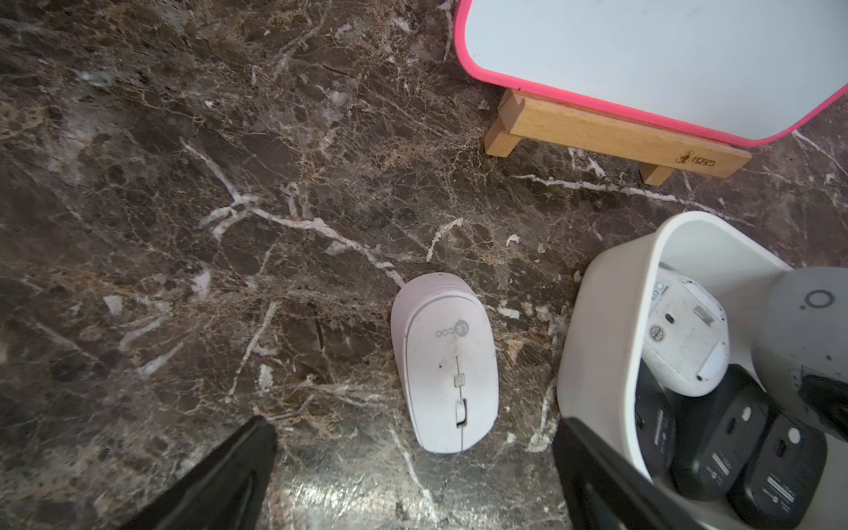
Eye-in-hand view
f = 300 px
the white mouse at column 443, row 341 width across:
5.7 cm.
